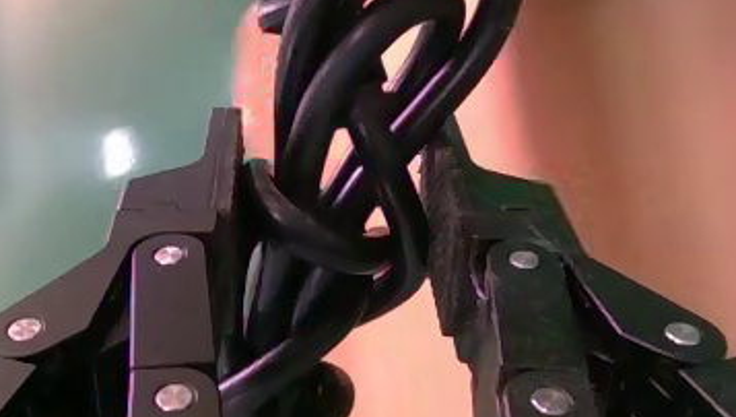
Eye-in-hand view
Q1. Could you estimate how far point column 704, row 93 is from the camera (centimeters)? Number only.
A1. 34.0

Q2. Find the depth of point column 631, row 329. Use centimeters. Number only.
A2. 11.4

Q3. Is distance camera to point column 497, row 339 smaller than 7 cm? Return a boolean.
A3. False

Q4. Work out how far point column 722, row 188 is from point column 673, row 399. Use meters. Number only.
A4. 0.254

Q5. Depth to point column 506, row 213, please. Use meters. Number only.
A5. 0.136

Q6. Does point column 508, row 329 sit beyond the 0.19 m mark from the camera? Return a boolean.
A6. False

